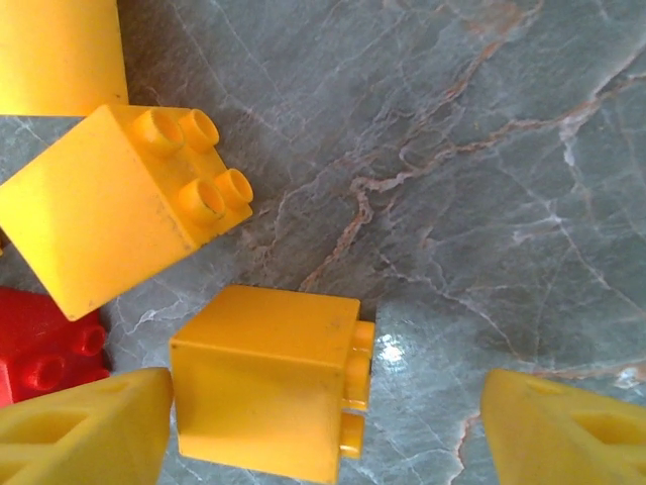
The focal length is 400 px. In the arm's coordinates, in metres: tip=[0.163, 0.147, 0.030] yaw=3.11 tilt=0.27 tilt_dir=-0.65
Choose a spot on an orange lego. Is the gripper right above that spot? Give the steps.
Orange lego: pixel (273, 363)
Going straight down, the gripper lands at: (328, 387)
Error right in the picture ≈ -0.009 m
Error up in the picture ≈ 0.013 m
Picture right, in the arm's axes = (cos(yaw), sin(yaw)) = (cos(3.11), sin(3.11)) = (-1.000, 0.032)
Picture up, in the arm's axes = (-sin(yaw), cos(yaw)) = (-0.032, -1.000)
Move = error right · picture right + error up · picture up = -0.009 · (-1.000, 0.032) + 0.013 · (-0.032, -1.000) = (0.009, -0.013) m
New position = tip + move = (0.163, 0.147) + (0.009, -0.013) = (0.172, 0.134) m
Length of the move = √(0.009² + (-0.013)²) = 0.016 m
Lined up (within 0.02 m)? 0.016 < 0.02, so yes
